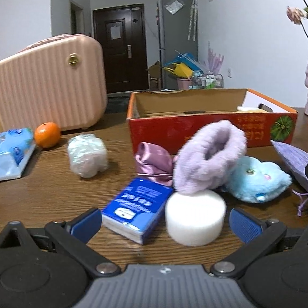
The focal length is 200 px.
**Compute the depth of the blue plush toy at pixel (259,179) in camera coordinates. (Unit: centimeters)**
21.1 cm.

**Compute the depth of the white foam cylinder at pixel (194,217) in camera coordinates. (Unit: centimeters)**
18.0 cm.

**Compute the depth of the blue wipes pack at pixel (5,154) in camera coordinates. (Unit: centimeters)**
29.1 cm.

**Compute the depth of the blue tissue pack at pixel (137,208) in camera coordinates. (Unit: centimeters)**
20.2 cm.

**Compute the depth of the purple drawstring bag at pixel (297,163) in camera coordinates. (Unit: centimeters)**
22.1 cm.

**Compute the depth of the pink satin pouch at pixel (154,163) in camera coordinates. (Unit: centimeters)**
24.7 cm.

